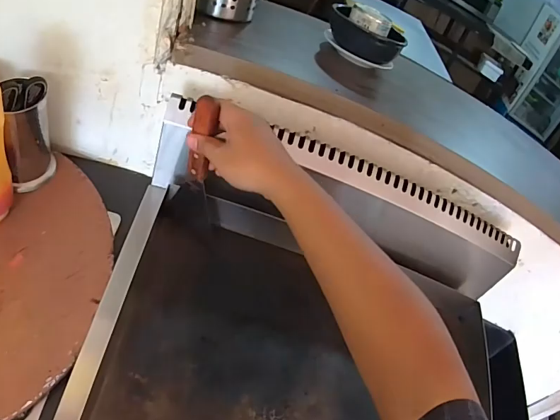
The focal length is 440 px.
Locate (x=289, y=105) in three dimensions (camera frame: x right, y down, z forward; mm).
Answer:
(20, -155, 641)

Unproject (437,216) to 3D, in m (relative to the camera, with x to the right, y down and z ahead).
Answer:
(0.242, 0.000, 0.632)

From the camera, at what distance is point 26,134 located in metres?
0.57

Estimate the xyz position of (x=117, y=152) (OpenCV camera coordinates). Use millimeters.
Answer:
(-280, -108, 726)

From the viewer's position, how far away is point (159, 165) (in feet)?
2.01

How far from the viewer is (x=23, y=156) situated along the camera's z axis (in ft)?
1.92

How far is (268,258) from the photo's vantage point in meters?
0.61

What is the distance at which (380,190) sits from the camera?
614 mm

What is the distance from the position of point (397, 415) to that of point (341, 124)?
1.494 ft

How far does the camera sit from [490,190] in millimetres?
679

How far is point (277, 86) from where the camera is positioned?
2.018 ft

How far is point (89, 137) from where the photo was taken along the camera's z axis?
70.1cm

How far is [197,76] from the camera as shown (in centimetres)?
61.8
